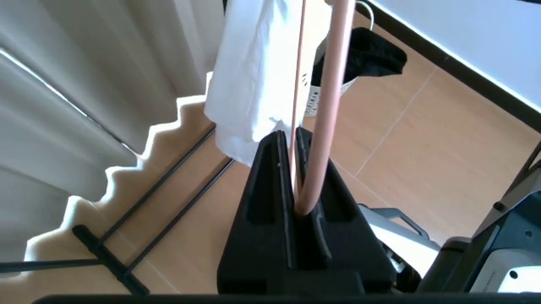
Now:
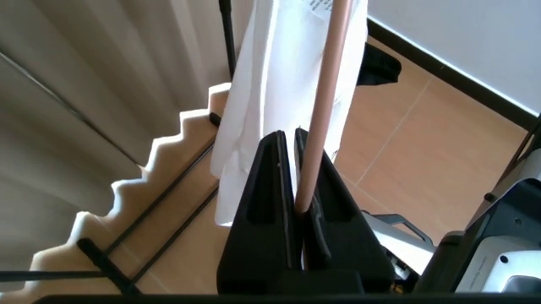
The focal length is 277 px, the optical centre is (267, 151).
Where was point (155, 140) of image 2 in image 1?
[151, 127]
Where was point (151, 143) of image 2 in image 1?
[148, 130]
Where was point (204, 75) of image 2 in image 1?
[203, 60]
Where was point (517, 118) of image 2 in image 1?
[520, 113]
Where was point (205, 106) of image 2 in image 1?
[203, 92]
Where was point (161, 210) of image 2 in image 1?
[158, 198]
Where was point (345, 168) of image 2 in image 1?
[342, 158]
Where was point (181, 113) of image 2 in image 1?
[178, 99]
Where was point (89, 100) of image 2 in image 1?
[82, 86]
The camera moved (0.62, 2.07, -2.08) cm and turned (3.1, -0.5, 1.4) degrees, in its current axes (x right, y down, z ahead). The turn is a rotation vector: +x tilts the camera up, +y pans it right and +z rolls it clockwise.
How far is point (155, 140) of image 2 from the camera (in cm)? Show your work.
Match in image 1: (151, 127)
Lens distortion: small
Corrected for the turn = (151, 127) rotated by (-3.1, 0.5, -1.4) degrees = (154, 145)
Parallax in y = 145 - 140 = 5 px, too small to triangulate
Depth by eye ≈ 124.7 cm
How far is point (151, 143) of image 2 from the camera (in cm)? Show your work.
Match in image 1: (148, 130)
Lens distortion: small
Corrected for the turn = (148, 130) rotated by (-3.1, 0.5, -1.4) degrees = (151, 148)
Parallax in y = 148 - 143 = 5 px, too small to triangulate
Depth by eye ≈ 121.5 cm
